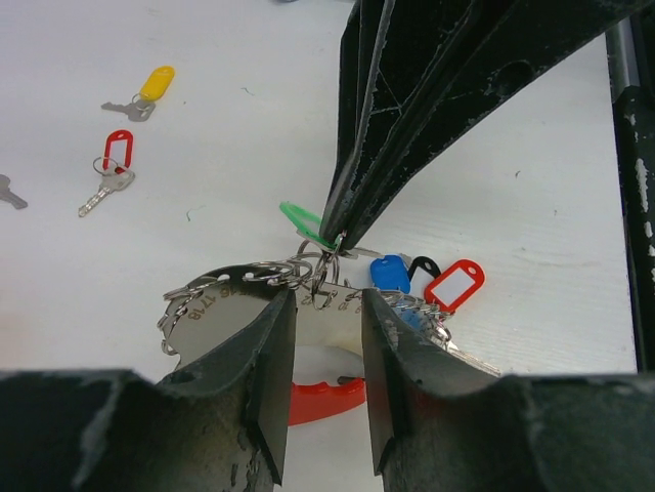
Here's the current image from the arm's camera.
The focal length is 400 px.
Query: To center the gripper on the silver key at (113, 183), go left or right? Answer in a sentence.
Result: To reach the silver key at (113, 183), the hand has to go left.
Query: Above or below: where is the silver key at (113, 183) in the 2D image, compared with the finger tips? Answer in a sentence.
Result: The silver key at (113, 183) appears above the finger tips in the 2D image.
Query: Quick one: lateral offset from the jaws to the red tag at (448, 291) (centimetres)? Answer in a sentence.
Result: Compared with the fingertips, the red tag at (448, 291) sits off to the side by 7.6 cm right.
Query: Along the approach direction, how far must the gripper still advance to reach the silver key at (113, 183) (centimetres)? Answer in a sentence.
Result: Looking down the gripper's axis, the fingertips are behind the silver key at (113, 183) by 16.4 cm.
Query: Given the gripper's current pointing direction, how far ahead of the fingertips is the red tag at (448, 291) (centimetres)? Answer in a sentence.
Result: Counting only the direction the gripper points, the red tag at (448, 291) is ahead of the jaw tips by 5.8 cm.
